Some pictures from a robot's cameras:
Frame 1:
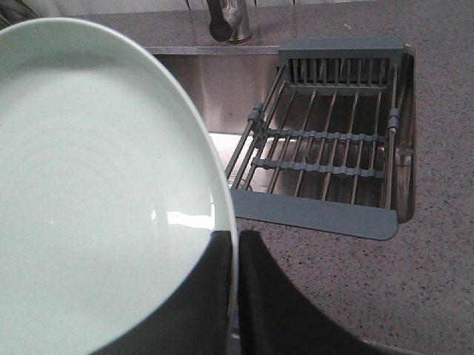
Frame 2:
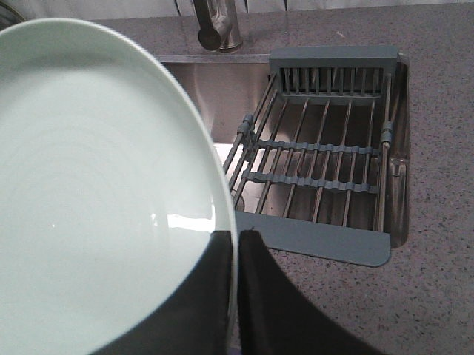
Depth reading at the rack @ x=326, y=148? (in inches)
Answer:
20.6
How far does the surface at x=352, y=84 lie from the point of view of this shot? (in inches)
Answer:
22.9
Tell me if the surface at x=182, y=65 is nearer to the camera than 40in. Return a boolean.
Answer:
True
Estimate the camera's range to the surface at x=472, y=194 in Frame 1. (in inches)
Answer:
13.2
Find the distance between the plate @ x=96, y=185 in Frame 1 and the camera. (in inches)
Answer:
6.1
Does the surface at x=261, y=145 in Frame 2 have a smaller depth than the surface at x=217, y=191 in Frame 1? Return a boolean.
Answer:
False
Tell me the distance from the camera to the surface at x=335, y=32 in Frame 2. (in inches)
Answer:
24.5
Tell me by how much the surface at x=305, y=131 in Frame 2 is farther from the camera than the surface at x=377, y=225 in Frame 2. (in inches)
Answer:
8.9
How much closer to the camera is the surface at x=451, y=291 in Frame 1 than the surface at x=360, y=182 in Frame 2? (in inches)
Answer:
7.9
